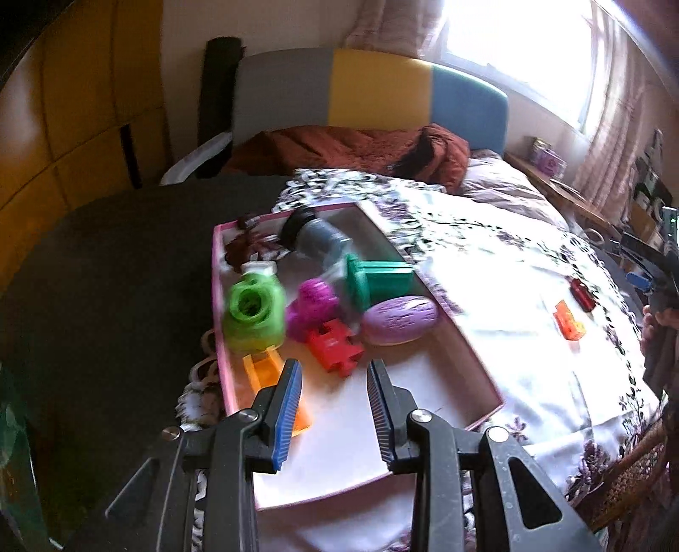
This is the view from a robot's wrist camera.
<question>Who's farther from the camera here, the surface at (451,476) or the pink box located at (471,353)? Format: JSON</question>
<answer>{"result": "pink box located at (471,353)"}</answer>
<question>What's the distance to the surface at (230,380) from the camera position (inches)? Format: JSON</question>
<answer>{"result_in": 7.0}</answer>
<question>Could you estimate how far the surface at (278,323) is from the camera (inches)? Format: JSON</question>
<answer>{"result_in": 7.7}</answer>
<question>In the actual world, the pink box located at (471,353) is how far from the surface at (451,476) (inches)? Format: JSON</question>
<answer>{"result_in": 6.3}</answer>
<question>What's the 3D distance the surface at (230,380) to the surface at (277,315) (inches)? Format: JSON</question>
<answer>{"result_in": 2.4}</answer>
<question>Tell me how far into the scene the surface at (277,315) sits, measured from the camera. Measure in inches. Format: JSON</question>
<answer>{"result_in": 7.7}</answer>
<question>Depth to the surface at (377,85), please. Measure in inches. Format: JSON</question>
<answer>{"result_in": 27.7}</answer>
